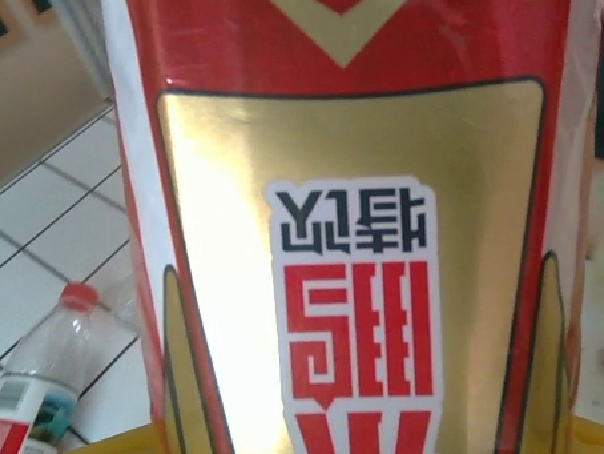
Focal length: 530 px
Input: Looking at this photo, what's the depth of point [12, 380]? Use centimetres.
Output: Approximately 43.8 centimetres.
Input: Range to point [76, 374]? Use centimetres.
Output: Looks like 47.2 centimetres.
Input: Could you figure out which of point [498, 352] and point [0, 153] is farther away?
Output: Point [0, 153] is deeper.
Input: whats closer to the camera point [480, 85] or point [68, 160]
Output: It's point [480, 85].
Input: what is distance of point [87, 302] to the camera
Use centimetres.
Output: 50.9 centimetres from the camera.
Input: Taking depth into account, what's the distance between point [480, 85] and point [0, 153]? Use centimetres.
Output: Around 82.0 centimetres, point to point.
